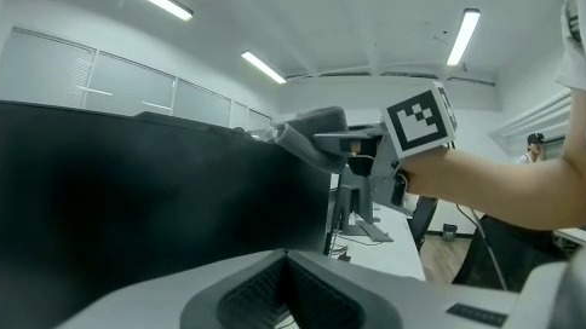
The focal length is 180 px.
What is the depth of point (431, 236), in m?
2.818
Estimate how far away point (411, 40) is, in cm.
250.7
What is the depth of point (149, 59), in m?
2.028
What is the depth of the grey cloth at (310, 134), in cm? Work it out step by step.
True size ~ 8.5 cm
Edges: (310, 111), (310, 165)
Size in pixels = 165 - 111 = 54 px
Distance = focal length * true size / size in pixels = 180 * 8.5 / 54 = 28.3 cm
